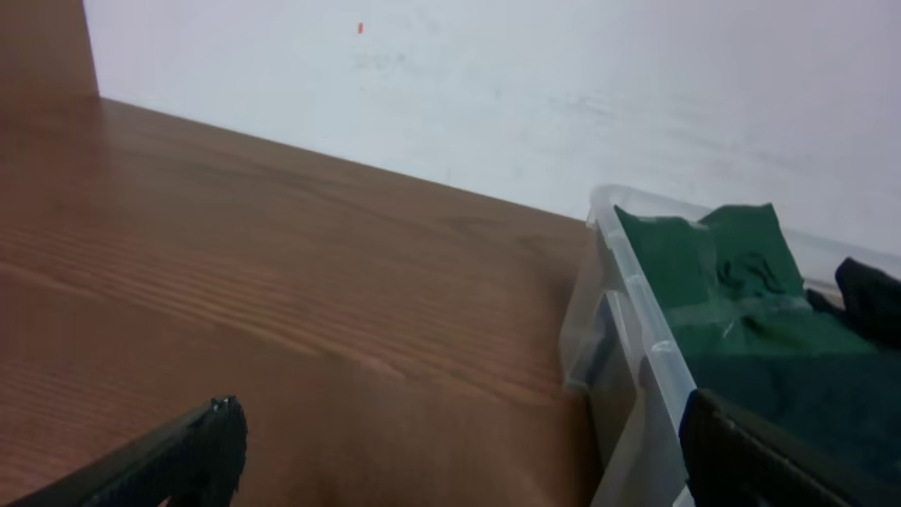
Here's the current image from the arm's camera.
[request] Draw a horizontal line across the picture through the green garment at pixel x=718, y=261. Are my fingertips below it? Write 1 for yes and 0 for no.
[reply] 1
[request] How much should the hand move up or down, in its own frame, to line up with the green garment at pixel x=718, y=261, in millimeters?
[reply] 63 millimetres down
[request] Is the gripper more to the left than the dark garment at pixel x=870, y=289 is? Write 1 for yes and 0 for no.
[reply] 1
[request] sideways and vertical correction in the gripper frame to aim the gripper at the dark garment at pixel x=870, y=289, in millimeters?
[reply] 293 millimetres right, 89 millimetres down
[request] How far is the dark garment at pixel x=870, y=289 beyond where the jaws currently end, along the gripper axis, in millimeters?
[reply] Approximately 203 millimetres
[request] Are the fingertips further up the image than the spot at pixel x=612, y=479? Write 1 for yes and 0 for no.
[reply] 1
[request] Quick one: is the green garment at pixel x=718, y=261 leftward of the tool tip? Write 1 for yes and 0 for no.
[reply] 0
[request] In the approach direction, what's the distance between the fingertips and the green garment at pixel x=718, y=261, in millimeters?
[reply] Approximately 196 millimetres
